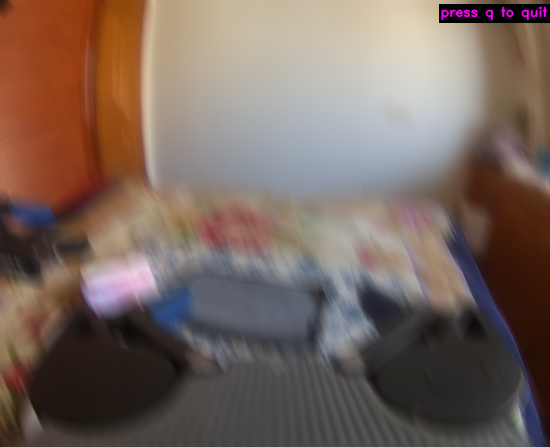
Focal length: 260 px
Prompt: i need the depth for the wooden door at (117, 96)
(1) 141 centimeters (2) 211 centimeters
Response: (1)

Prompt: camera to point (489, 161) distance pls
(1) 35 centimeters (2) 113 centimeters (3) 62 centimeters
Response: (2)

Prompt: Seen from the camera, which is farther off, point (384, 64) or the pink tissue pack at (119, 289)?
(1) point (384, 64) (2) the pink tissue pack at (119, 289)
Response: (1)

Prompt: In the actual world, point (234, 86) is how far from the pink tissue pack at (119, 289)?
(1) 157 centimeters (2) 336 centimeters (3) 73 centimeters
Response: (1)

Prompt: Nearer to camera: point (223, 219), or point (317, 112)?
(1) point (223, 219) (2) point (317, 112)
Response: (1)

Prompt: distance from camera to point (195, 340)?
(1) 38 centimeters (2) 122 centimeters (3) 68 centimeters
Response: (1)

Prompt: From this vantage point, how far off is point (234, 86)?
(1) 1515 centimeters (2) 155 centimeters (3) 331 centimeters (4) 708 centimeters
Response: (2)

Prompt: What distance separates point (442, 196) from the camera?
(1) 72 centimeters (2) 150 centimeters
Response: (2)

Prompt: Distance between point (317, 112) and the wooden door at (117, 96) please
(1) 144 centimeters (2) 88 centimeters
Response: (1)

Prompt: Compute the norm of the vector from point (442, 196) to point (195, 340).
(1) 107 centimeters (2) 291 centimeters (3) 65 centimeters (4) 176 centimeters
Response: (4)

